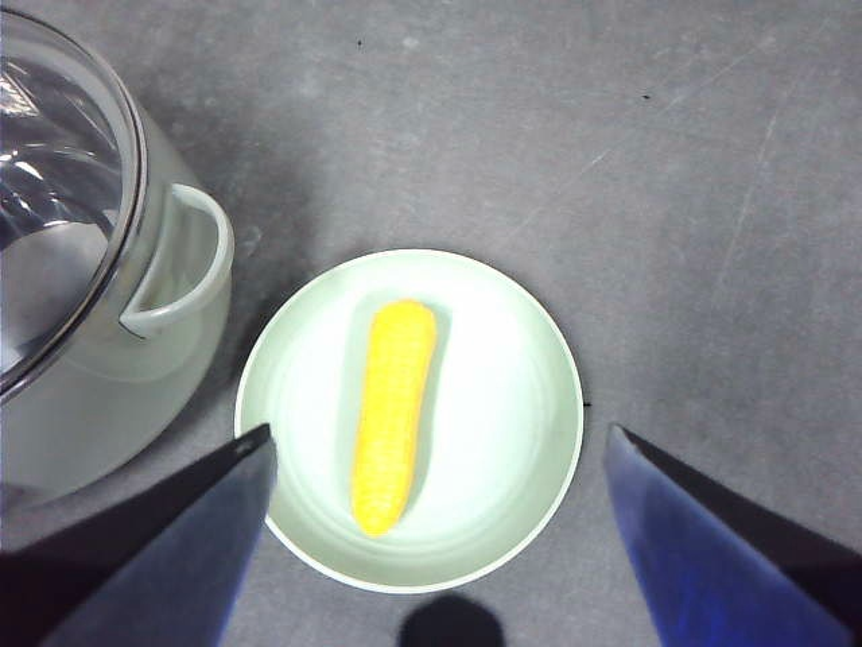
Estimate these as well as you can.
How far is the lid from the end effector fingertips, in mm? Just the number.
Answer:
349
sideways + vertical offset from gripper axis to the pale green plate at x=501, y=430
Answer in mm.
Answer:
37 right, then 124 down
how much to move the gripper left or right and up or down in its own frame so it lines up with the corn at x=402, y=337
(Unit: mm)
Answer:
23 left, then 65 down
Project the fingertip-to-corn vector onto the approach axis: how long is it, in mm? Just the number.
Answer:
212
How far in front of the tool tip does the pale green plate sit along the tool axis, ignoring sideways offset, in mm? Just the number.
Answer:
207
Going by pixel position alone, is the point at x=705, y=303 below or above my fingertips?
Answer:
above
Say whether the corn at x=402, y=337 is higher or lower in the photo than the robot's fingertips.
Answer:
higher
